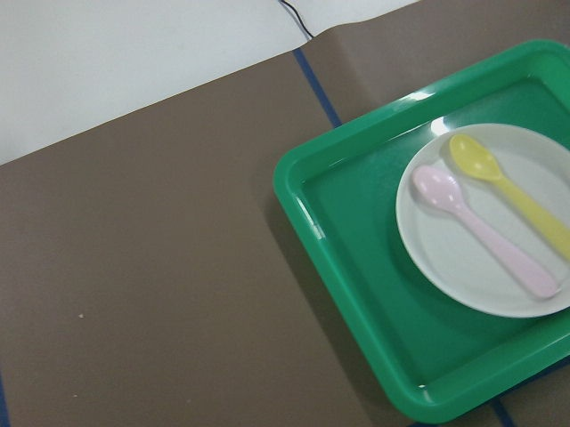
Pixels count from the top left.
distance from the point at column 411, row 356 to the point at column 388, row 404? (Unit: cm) About 4 centimetres
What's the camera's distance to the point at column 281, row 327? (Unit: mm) About 370 millimetres
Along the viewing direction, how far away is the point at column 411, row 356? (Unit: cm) About 35 centimetres
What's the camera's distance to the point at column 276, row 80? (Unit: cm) About 45 centimetres
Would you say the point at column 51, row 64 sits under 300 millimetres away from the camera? No
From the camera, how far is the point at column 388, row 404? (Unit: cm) About 35 centimetres
